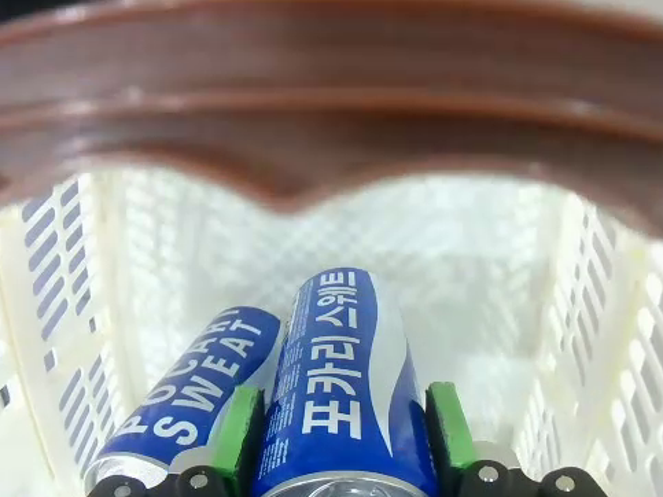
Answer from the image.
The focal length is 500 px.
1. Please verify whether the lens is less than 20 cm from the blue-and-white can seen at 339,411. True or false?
true
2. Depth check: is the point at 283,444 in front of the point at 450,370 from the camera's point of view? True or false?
true
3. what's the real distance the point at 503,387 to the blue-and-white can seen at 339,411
16.5 cm
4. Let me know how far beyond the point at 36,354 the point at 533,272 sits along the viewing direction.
4.2 cm
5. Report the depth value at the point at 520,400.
25.2 cm
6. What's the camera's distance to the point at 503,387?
25.2 cm
